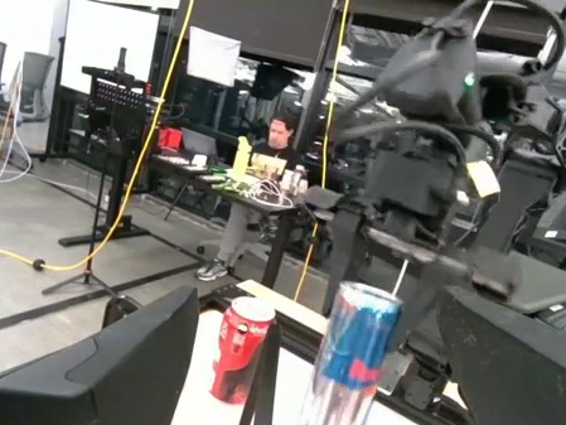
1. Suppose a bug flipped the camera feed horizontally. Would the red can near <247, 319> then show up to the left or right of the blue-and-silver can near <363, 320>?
Right.
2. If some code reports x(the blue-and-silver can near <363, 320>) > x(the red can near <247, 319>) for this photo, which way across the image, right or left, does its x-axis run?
Right.
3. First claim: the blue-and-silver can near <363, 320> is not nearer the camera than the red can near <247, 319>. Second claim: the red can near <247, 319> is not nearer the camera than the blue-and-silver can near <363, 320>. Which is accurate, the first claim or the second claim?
The second claim.
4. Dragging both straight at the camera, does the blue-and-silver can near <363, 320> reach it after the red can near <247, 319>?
No.
